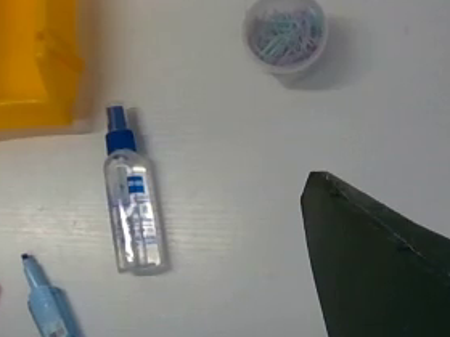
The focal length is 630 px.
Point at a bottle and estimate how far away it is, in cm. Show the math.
Pixel: (139, 241)
Opposite edges: (120, 105), (144, 274)
Size in the image = sqrt((144 - 120)**2 + (274 - 105)**2) = 171 px
True size ~ 13.0 cm
Distance = focal length * true size / size in the image = 630 * 13.0 / 171 = 47.9 cm
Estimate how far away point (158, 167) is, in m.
0.495
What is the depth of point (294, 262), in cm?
44.6
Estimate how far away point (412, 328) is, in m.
0.089
